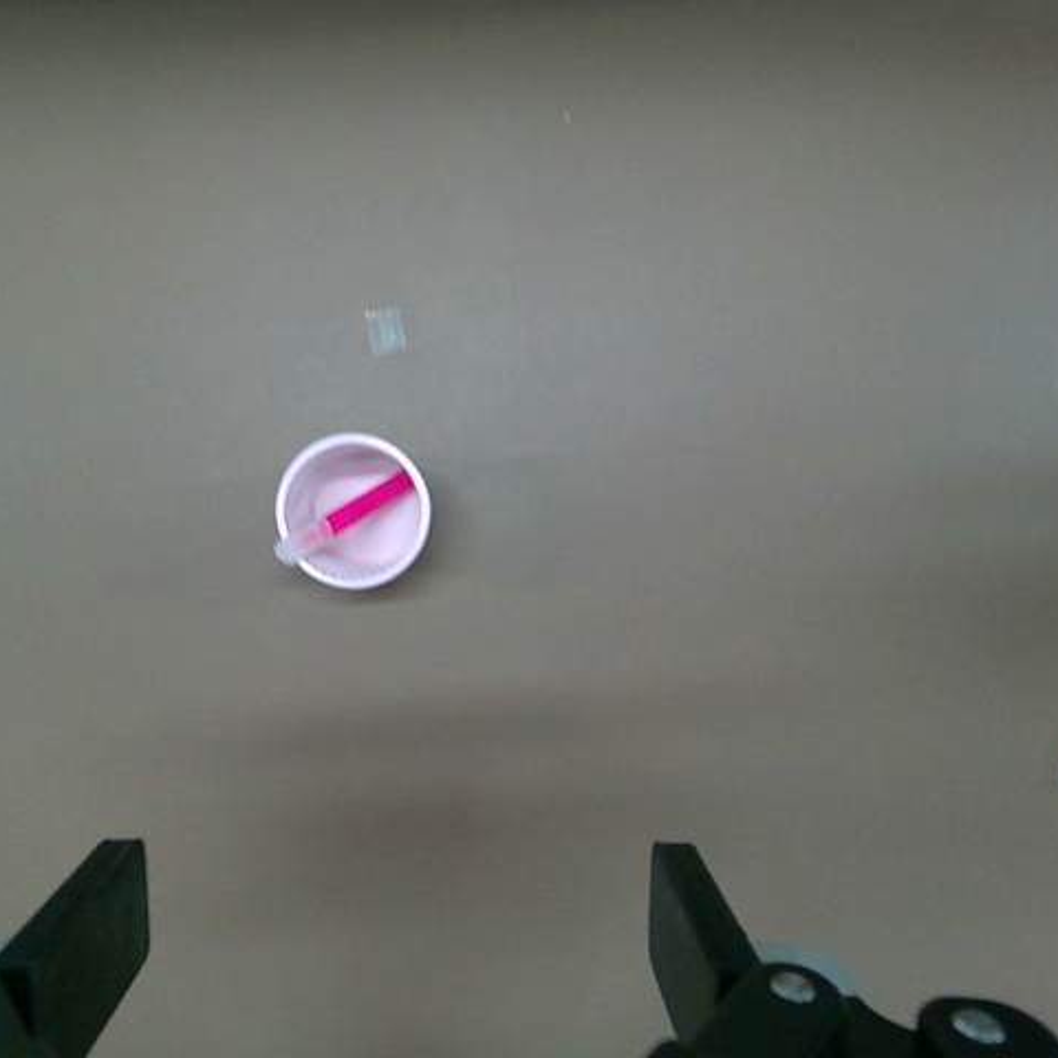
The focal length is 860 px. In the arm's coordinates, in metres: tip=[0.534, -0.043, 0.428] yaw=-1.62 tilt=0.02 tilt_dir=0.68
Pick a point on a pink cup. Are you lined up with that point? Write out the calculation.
Pink cup: pixel (384, 571)
Going straight down, the gripper lands at: (452, 583)
Gap right in the picture ≈ -0.041 m
Gap up in the picture ≈ 0.015 m
Picture right, in the arm's axes = (cos(yaw), sin(yaw)) = (cos(-1.62), sin(-1.62)) = (-0.049, -0.999)
Picture up, in the arm's axes = (-sin(yaw), cos(yaw)) = (0.999, -0.049)
Move = gap right × picture right + gap up × picture up = -0.041 × (-0.049, -0.999) + 0.015 × (0.999, -0.049) = (0.017, 0.040) m
Goal = tip + move = (0.534, -0.043) + (0.017, 0.040) = (0.551, -0.003) m
Distance to move = √(0.017² + 0.040²) = 0.043 m
Lined up (within 0.02 m)? 0.043 ≥ 0.02, so no
